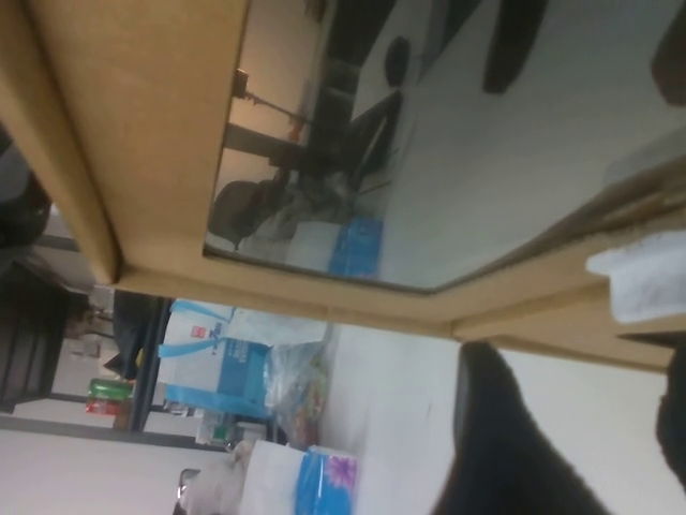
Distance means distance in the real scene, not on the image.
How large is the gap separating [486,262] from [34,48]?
0.124 meters

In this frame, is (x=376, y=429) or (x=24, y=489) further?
(x=24, y=489)

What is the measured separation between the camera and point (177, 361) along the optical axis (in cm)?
130.2

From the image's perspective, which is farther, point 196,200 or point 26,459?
point 26,459

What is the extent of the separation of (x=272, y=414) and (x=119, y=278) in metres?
1.083

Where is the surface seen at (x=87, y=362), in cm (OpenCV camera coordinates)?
(-115.3, 45.6, 304.6)

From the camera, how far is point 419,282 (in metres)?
0.209

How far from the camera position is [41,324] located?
108.19 inches

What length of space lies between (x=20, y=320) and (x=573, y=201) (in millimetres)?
2704

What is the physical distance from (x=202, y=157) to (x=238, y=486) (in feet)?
3.385

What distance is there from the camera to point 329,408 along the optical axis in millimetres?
1237

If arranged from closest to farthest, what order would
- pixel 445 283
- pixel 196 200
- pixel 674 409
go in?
1. pixel 674 409
2. pixel 196 200
3. pixel 445 283

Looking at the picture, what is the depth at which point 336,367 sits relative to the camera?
125.3 cm

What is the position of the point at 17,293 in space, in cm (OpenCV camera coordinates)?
(-118.5, 10.8, 244.7)

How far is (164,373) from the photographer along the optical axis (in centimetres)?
129.8

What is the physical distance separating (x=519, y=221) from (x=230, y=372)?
121.7cm

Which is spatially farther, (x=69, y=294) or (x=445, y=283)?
(x=69, y=294)

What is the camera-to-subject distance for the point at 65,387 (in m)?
3.020

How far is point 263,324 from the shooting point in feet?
4.319

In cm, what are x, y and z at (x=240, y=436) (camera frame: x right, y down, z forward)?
(-20.5, 37.6, 142.4)

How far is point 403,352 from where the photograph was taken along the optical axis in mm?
874

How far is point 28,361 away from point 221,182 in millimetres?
2838

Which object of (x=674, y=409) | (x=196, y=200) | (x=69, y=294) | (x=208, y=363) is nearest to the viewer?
(x=674, y=409)
